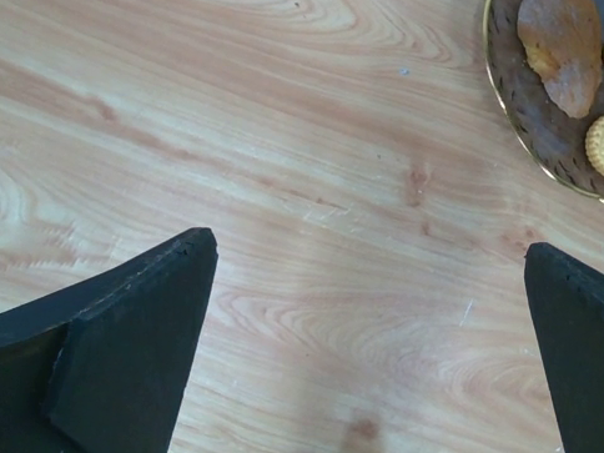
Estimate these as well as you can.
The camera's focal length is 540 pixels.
Input: If one sentence says the brown pastry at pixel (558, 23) is not left of centre and another says the brown pastry is not right of centre, which sentence is correct, the first or the second?
Output: the first
Input: If you guide a person facing the camera toward the brown pastry by clock directions, with 12 straight ahead, is it closer to 3 o'clock or 9 o'clock?
Output: 9 o'clock
